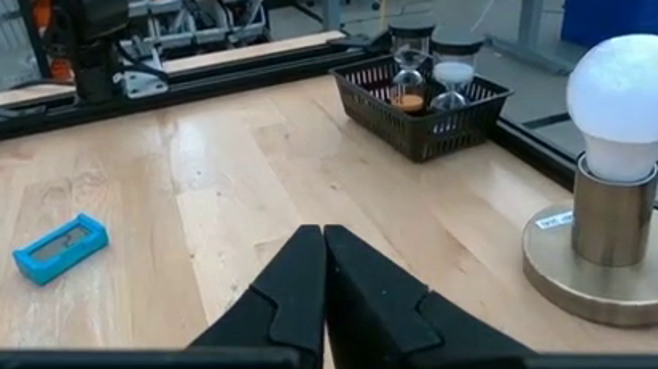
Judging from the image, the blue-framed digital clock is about 6.6 cm long.
